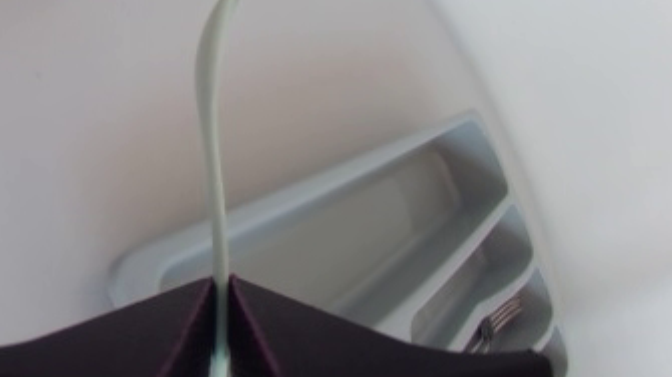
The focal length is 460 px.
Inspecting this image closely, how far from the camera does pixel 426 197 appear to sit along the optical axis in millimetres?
396

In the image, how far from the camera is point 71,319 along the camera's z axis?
6.29 inches

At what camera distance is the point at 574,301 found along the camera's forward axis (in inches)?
26.63

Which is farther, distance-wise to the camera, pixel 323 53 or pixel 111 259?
pixel 323 53

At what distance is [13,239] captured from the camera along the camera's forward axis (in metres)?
0.15

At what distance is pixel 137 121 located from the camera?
21.7 centimetres

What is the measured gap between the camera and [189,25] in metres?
0.27

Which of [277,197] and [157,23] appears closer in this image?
[277,197]

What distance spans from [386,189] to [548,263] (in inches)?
16.89

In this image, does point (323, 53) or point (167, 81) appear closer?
point (167, 81)

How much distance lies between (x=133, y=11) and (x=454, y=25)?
0.55 meters

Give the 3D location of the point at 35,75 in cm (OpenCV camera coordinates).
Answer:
(-14.3, -5.6, 18.1)

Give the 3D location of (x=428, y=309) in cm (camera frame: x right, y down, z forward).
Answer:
(7.4, 9.3, 34.2)

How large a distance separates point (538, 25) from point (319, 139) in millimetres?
467

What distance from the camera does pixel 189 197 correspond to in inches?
8.85

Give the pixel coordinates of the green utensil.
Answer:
(207, 111)

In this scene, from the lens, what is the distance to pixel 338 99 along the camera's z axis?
1.177 feet

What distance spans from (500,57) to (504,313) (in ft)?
1.33

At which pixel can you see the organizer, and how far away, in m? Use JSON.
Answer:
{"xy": [408, 221], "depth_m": 0.361}
